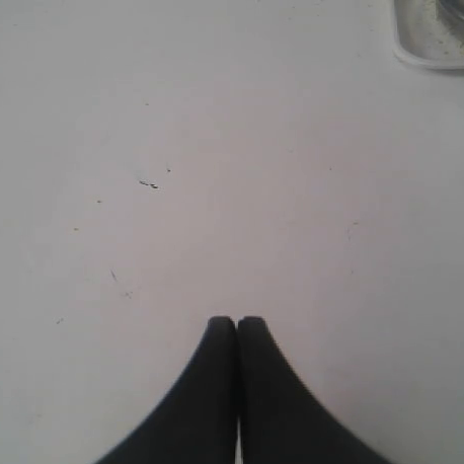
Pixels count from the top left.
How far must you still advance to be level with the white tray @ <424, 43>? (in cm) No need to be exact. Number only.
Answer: 31
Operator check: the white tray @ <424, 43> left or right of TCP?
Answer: right
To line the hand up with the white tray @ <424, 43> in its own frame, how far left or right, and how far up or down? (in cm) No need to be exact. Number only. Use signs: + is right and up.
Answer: [15, 6]
